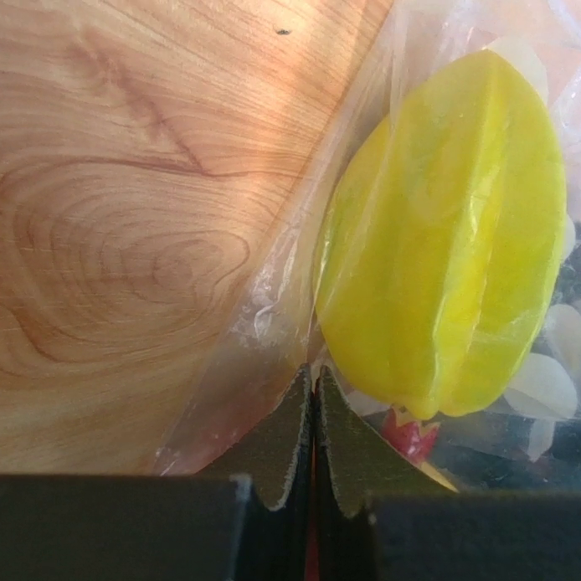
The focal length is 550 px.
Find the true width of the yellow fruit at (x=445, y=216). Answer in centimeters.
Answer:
6.0 cm.
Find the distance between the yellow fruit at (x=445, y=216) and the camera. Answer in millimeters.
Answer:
126 mm.
